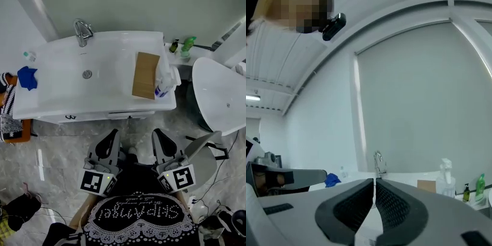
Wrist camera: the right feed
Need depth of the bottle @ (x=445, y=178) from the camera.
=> roughly 165 millimeters
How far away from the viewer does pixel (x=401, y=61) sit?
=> roughly 936 millimeters
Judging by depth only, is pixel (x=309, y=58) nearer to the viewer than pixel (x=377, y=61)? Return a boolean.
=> false
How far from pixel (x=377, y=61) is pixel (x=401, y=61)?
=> roughly 343 millimeters
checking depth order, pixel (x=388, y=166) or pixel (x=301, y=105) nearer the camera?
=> pixel (x=388, y=166)
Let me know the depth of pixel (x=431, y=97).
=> roughly 738 millimeters
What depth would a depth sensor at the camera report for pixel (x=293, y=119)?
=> roughly 2276 millimeters
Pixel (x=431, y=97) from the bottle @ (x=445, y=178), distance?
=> roughly 789 millimeters
